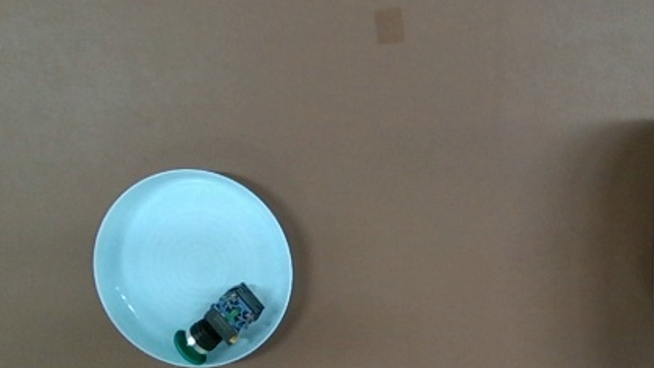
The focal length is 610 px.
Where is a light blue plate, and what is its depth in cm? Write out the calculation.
Position in the image: (190, 234)
Endpoints: (94, 268), (291, 268)
Size in pixels = 291 − 94 = 197 px
Real size ≈ 18.3 cm
Depth = focal length × real size ÷ size in pixels = 610 × 18.3 ÷ 197 = 56.7 cm
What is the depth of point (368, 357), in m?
0.575
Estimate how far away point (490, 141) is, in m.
0.540
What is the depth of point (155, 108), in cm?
55.1
